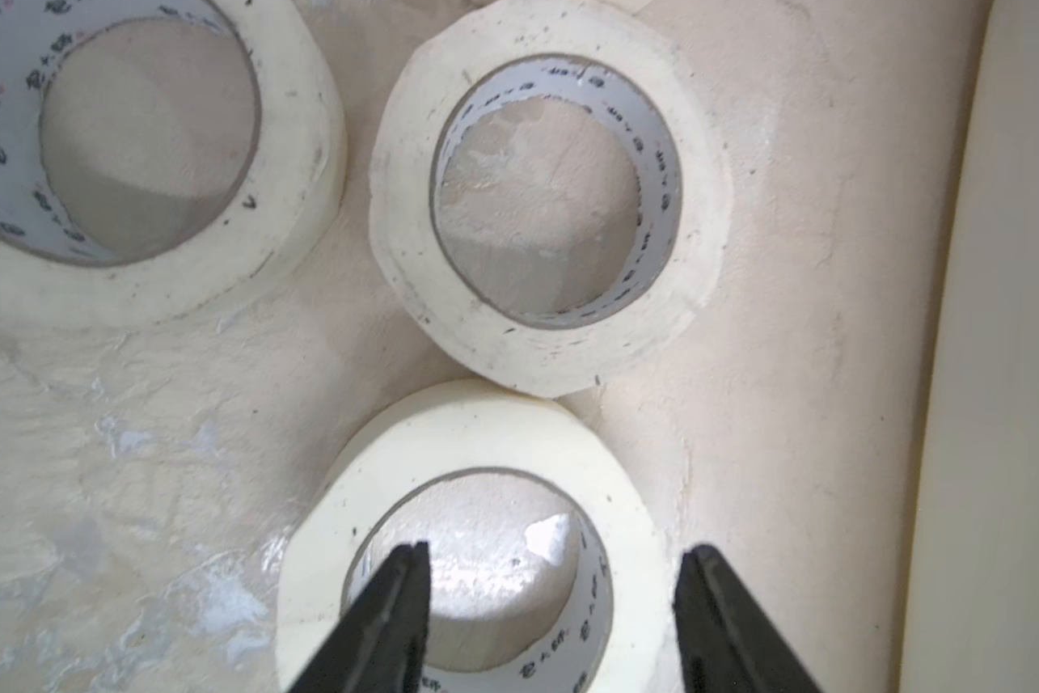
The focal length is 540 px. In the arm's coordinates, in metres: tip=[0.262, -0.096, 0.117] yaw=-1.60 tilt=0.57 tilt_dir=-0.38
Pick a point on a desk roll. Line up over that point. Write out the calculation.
Desk roll: pixel (479, 433)
Spot straight below the gripper: (512, 461)
Gap right in the image ≈ -0.010 m
Gap up in the image ≈ 0.009 m
Image right, in the arm's axes = (cos(yaw), sin(yaw)) = (cos(-1.60), sin(-1.60)) = (-0.029, -1.000)
Image up, in the arm's axes = (-sin(yaw), cos(yaw)) = (1.000, -0.029)
Move = gap right × image right + gap up × image up = -0.010 × (-0.029, -1.000) + 0.009 × (1.000, -0.029) = (0.009, 0.010) m
New position = tip + move = (0.262, -0.096) + (0.009, 0.010) = (0.271, -0.086) m
Distance to move = √(0.009² + 0.010²) = 0.013 m
Lined up to begin with (within 0.02 m)? 0.013 < 0.02, so yes
